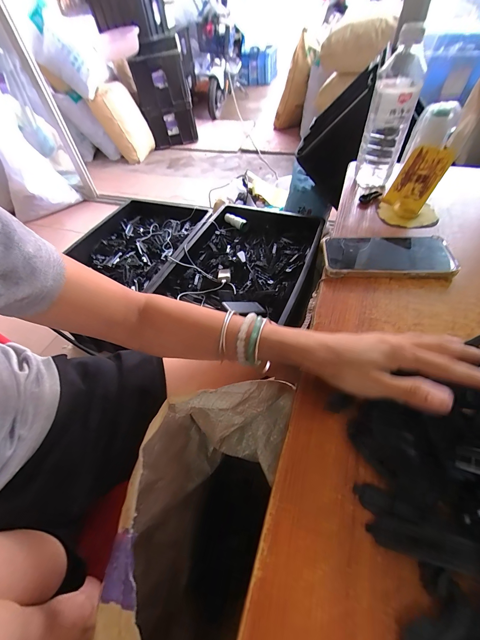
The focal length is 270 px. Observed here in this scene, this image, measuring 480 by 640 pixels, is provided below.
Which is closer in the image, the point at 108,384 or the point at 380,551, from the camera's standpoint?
the point at 380,551

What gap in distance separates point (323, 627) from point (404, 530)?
8.2 centimetres

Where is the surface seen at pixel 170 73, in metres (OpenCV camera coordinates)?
(-0.552, -1.952, 2.149)

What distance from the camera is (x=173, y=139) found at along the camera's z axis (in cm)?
243.9

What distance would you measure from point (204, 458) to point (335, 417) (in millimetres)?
224

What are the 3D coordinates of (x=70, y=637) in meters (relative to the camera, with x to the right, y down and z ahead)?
(-0.155, 0.291, 0.249)

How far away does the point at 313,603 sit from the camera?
18.3cm

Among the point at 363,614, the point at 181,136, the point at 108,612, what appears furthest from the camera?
the point at 181,136

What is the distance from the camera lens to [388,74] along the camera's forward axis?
445 millimetres

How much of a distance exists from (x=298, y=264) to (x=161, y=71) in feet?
7.66

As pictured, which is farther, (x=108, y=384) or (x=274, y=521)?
(x=108, y=384)

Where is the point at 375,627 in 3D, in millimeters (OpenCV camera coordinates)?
(88, 198, 175)

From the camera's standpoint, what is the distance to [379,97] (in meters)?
0.44

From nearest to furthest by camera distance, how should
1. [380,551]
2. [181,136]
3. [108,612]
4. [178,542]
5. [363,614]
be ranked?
1. [363,614]
2. [380,551]
3. [108,612]
4. [178,542]
5. [181,136]

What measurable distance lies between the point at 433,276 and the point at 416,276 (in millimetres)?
23

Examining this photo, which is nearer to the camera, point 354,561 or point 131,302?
point 354,561

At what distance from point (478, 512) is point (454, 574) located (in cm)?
4.4

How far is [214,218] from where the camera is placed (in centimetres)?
103.6

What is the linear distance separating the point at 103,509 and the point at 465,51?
253.9 cm

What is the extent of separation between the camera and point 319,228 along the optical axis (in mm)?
960

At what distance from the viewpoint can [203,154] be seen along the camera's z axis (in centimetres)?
228.3

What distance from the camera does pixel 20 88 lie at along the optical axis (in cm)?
192.9

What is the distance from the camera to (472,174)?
56.1 centimetres
